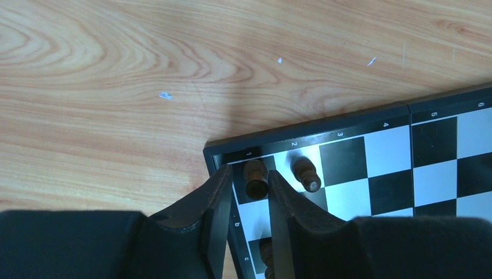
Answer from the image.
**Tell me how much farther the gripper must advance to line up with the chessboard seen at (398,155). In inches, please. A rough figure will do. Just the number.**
1

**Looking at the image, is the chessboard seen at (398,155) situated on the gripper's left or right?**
right

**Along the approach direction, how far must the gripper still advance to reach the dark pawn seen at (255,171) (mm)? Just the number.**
6

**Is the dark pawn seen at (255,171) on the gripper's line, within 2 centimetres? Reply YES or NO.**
YES

